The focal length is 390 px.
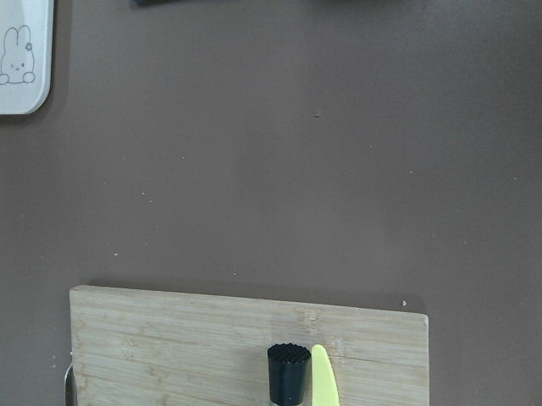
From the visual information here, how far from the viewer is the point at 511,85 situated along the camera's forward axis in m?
0.27

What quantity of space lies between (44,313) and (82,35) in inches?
11.81

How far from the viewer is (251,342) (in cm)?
31.9

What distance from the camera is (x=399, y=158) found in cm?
29.4

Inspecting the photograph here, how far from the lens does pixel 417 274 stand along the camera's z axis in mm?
290

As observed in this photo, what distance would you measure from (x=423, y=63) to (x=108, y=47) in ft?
0.98

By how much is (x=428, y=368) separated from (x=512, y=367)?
0.187 ft

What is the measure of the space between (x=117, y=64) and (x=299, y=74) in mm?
191

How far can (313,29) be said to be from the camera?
0.32 meters

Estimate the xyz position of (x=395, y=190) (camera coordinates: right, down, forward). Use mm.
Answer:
(93, -8, 295)

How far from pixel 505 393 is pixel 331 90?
25.3 cm

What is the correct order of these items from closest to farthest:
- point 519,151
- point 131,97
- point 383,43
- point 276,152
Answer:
1. point 519,151
2. point 383,43
3. point 276,152
4. point 131,97

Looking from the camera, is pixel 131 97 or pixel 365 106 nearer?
pixel 365 106

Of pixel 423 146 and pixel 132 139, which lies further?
pixel 132 139

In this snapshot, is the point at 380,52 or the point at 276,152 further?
the point at 276,152

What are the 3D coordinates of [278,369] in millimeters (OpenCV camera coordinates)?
(4, 120, 279)

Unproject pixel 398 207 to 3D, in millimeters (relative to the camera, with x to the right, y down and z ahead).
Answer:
(95, 4, 294)

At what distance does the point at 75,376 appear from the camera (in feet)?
1.27

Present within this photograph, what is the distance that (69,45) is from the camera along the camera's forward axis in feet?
1.34

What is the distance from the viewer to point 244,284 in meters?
0.34

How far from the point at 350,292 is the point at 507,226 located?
0.12 metres

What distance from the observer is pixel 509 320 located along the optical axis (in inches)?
10.57

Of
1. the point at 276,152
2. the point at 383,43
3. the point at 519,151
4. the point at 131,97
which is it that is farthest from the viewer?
the point at 131,97
